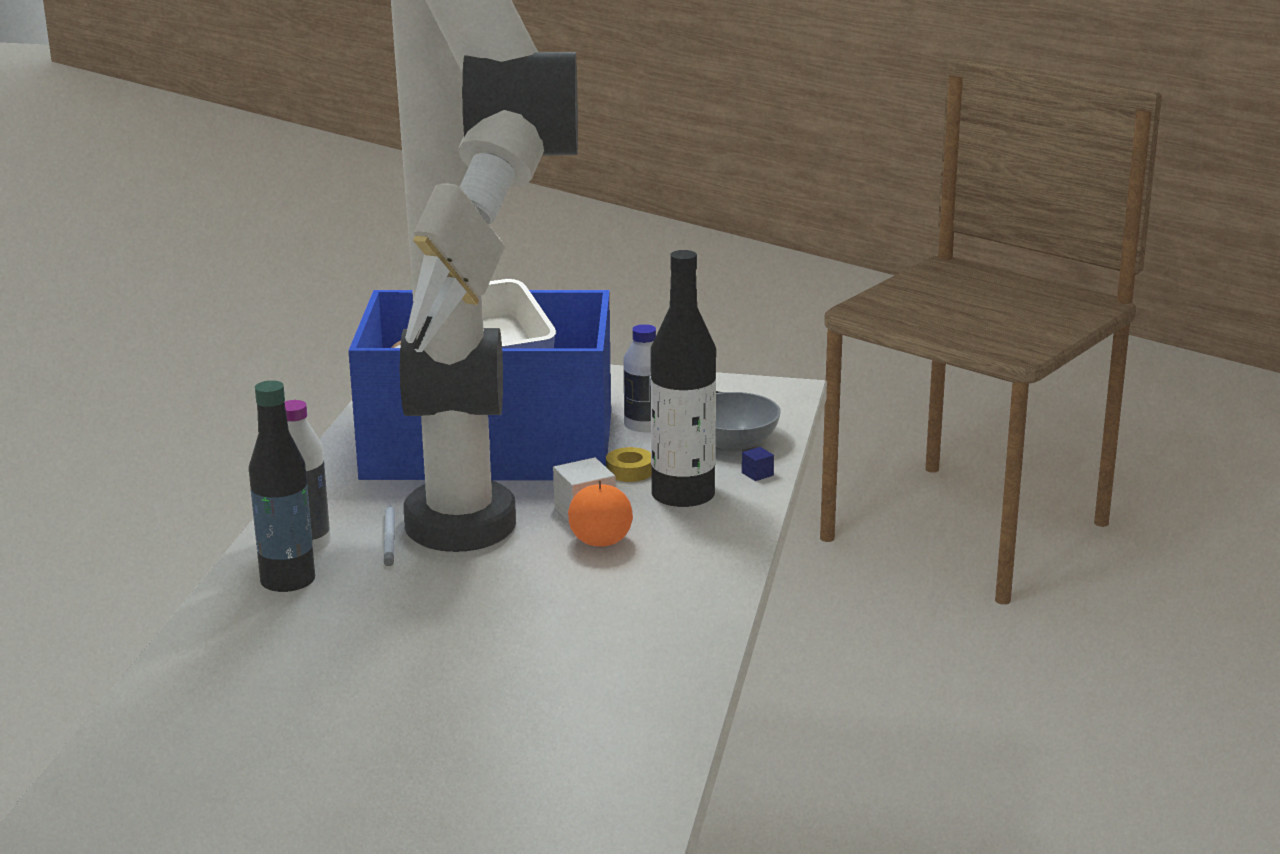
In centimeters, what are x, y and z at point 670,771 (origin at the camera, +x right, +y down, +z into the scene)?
(2.8, 31.9, 178.9)

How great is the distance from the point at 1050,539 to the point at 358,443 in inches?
69.63

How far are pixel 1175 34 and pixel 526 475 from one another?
2.53 metres

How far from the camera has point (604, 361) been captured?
7.565 feet

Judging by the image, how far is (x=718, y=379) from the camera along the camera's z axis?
8.573 feet

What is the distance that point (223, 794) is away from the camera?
1.76 metres

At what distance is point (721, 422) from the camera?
2.46 m

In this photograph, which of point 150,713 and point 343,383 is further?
point 343,383

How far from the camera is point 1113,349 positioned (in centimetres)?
357.7

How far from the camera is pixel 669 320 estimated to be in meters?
2.20

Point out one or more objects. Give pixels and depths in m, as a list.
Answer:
- marker (389,536): 2.188 m
- bottle (638,379): 2.433 m

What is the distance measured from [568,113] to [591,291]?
2.094ft

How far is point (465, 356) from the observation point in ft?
6.90

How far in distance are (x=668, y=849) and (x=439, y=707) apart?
316 mm

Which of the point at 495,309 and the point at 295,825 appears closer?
the point at 295,825

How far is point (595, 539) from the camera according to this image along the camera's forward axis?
2.16m

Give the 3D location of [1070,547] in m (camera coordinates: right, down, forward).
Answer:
(0.813, 0.228, 3.649)
